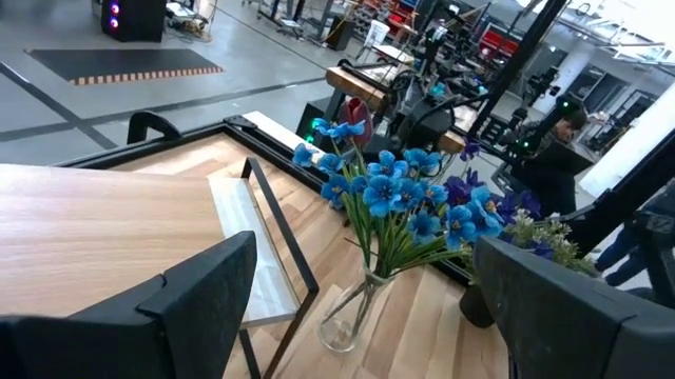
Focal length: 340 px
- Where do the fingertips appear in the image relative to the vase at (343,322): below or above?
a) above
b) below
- a
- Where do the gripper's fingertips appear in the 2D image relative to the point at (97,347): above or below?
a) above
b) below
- a
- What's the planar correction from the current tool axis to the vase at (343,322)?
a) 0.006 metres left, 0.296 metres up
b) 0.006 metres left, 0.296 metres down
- b
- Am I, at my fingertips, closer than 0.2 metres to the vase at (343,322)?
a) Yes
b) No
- b
